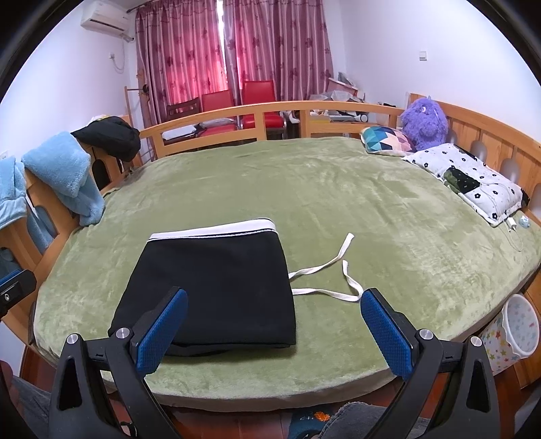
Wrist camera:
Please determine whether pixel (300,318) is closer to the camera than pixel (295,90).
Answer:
yes
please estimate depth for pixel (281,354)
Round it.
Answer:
around 11 in
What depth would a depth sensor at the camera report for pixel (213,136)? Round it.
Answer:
around 44 in
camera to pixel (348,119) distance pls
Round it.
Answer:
around 75 in
